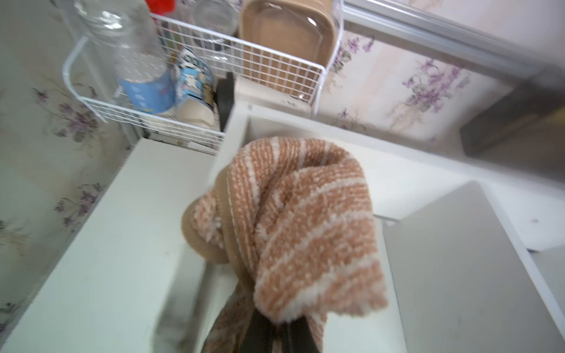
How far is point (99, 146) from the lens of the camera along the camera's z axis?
1.457ft

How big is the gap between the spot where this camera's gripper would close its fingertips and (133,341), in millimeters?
388

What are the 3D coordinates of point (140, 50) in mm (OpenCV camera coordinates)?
(-143, -119, 203)

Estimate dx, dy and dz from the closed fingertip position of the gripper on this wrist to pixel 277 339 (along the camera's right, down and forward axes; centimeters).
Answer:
(-0.1, 0.1, -3.0)

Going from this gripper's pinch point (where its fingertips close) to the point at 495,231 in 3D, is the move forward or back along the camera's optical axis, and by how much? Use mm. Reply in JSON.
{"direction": "forward", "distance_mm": 52}

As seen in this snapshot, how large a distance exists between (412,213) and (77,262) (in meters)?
0.538

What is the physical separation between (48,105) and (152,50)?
27.6 cm

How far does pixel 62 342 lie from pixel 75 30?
47.5 cm

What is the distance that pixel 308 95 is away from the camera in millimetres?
294

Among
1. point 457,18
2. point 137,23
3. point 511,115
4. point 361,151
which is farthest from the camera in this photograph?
point 511,115

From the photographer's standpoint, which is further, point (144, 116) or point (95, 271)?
point (95, 271)

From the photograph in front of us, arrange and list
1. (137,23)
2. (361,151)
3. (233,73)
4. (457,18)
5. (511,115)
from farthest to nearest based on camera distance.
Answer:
(511,115), (457,18), (233,73), (137,23), (361,151)

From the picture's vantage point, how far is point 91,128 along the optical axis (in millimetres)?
415

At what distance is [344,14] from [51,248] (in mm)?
646

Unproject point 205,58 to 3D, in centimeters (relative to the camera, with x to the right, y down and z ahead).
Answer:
(-10.2, -14.9, 27.1)

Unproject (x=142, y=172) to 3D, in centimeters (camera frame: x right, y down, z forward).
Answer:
(-32.7, -0.4, 47.0)

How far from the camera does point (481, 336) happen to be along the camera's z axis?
0.144 metres

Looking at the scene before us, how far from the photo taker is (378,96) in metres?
0.422

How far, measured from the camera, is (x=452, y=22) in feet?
0.958

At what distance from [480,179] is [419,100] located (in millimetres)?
329

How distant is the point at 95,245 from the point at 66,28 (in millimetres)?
358

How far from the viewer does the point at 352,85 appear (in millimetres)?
411

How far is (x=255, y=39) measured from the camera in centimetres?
24.7

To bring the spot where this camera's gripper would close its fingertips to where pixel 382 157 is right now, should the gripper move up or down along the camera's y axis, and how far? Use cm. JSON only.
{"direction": "up", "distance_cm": 6.2}

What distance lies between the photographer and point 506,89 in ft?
1.251

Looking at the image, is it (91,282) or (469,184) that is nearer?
(469,184)
